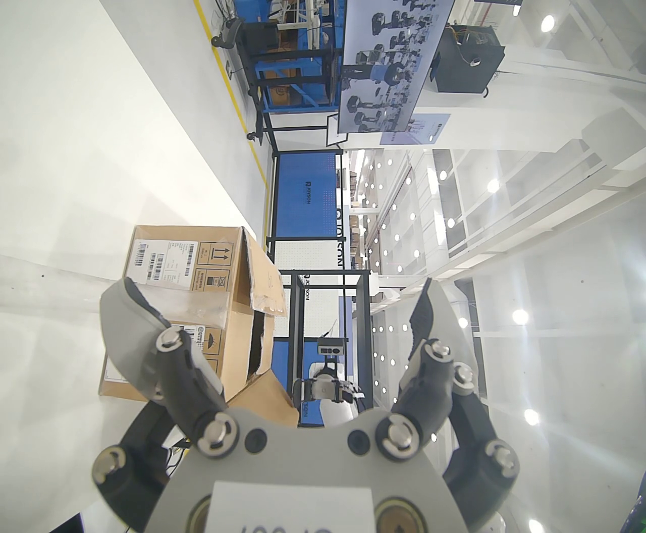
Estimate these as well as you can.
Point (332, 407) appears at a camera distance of 67.1cm.
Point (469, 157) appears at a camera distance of 441.7cm.
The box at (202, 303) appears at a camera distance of 30.7cm.
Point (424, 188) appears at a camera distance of 499.8cm.
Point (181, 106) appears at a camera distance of 145.5cm.
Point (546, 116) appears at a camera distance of 313.1cm.
